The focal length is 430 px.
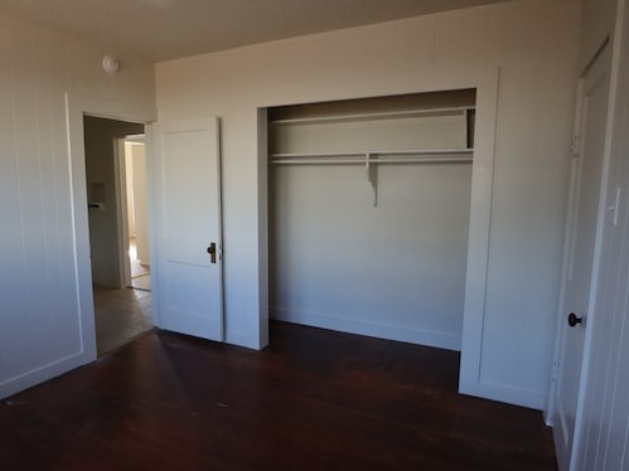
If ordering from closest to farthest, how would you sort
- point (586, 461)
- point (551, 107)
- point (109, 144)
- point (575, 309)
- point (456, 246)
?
point (586, 461) < point (575, 309) < point (551, 107) < point (456, 246) < point (109, 144)

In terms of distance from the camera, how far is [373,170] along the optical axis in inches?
151

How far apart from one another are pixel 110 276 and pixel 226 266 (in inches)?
110

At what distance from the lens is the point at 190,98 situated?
3.64 meters

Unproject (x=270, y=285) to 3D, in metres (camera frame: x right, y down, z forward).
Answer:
(-0.48, 0.53, 4.48)

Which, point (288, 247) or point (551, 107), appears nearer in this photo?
point (551, 107)

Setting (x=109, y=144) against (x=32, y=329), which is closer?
(x=32, y=329)

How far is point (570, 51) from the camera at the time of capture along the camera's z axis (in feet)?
8.42

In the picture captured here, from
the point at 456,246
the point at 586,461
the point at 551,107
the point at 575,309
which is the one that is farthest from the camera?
the point at 456,246

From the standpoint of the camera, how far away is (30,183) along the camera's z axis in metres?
2.79

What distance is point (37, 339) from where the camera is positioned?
2923mm

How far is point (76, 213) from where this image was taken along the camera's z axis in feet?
10.1

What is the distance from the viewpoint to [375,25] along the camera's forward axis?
2.99m

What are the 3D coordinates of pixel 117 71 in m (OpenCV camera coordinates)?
(-1.59, -1.33, 3.33)

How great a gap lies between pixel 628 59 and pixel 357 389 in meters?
2.42

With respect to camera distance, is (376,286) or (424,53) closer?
(424,53)

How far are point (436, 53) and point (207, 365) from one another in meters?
2.83

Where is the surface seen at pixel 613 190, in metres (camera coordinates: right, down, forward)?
(1.05, -0.16, 1.60)

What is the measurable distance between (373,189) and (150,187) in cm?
206

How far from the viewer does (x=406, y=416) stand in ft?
9.02

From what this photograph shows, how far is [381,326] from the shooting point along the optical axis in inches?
159

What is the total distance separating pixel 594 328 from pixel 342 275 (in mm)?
2566

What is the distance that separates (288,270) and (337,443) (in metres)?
2.16
